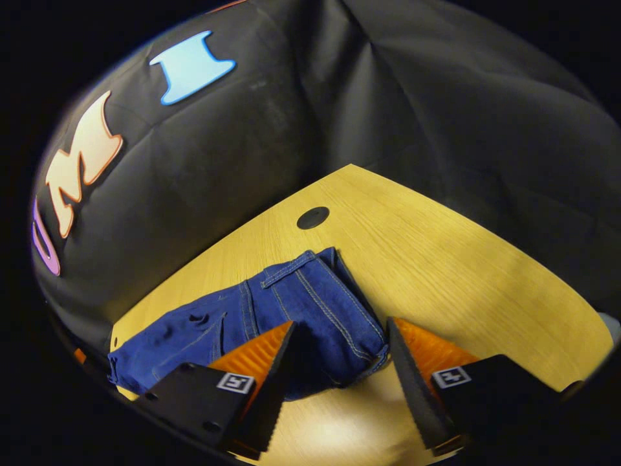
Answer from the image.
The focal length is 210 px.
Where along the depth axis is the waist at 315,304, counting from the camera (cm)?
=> 15.7 centimeters
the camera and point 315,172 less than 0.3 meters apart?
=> no
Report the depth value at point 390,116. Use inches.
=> 16.9 inches
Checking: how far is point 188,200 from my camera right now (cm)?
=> 39.4 centimeters
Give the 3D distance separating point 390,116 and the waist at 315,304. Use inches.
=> 20.7 inches
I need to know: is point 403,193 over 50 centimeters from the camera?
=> no
